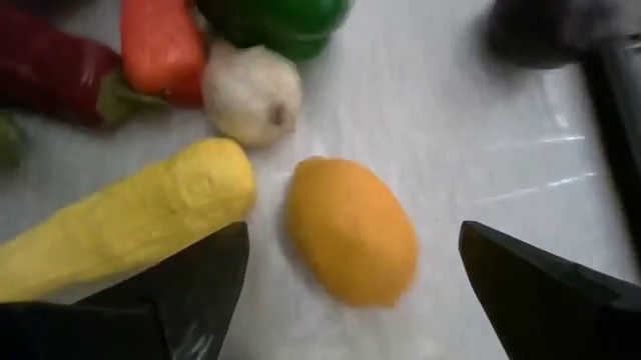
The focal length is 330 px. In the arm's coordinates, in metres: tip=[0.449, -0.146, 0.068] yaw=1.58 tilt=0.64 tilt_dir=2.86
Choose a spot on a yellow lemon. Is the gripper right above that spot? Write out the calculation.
Yellow lemon: pixel (350, 230)
Going straight down, the gripper lands at: (335, 243)
Offset right in the picture ≈ 0.005 m
Offset up in the picture ≈ 0.006 m
Picture right, in the arm's axes = (cos(yaw), sin(yaw)) = (cos(1.58), sin(1.58)) = (-0.009, 1.000)
Picture up, in the arm's axes = (-sin(yaw), cos(yaw)) = (-1.000, -0.009)
Move = offset right × picture right + offset up × picture up = 0.005 × (-0.009, 1.000) + 0.006 × (-1.000, -0.009) = (-0.006, 0.005) m
New position = tip + move = (0.449, -0.146) + (-0.006, 0.005) = (0.443, -0.141) m
Length of the move = √((-0.006)² + 0.005²) = 0.008 m
Lined up (within 0.02 m)? 0.008 < 0.02, so yes
